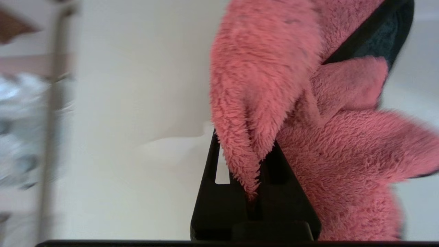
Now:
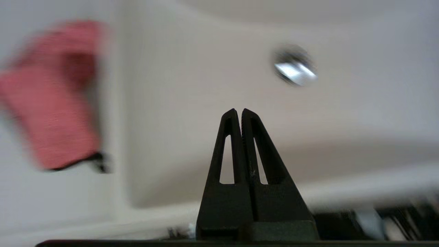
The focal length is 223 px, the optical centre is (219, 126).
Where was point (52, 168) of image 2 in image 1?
out of view
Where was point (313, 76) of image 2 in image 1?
out of view
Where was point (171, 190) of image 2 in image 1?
out of view
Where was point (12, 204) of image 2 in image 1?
out of view
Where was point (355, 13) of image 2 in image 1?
out of view
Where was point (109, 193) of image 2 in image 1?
out of view
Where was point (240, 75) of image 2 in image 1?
out of view
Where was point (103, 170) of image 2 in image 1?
out of view
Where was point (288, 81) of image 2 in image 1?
out of view
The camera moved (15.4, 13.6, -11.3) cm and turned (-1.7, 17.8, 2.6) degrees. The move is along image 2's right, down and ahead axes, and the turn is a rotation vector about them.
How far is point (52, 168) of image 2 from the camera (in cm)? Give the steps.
In image 1: out of view, so can't triangulate
Estimated depth ≈ 29.7 cm
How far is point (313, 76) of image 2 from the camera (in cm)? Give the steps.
In image 1: out of view, so can't triangulate
Estimated depth ≈ 39.3 cm
